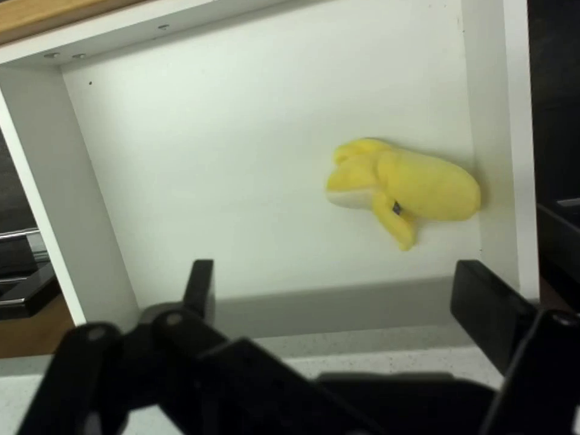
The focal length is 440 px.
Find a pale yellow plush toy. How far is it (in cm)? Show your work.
Location: (401, 183)
Edge pixels: (330, 176), (466, 218)
Span in the image = √((466 - 330)² + (218 - 176)²) = 142 px
True span ≈ 11.8 cm
Depth = focal length × true span / span in the image = 440 × 11.8 / 142 = 36.6 cm
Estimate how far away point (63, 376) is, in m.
0.094
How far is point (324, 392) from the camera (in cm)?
8.1
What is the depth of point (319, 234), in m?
0.444
